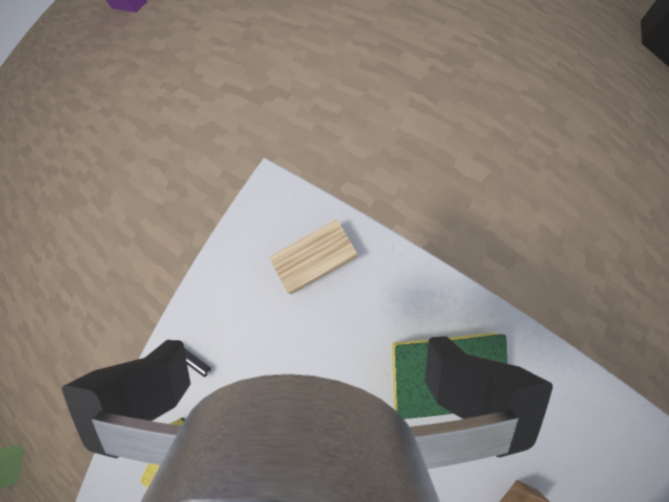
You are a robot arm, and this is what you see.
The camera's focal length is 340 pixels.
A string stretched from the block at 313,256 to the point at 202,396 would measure 203 millimeters.
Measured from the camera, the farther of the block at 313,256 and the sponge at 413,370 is the block.
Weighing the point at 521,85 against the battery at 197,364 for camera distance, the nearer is the battery at 197,364.
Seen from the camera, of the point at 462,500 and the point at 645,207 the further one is the point at 645,207.
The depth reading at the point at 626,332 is 1092 millimeters.
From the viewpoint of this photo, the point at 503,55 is 1392 millimeters away.
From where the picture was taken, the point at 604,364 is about 1080 millimeters away.
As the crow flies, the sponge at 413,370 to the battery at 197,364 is 224 millimeters.
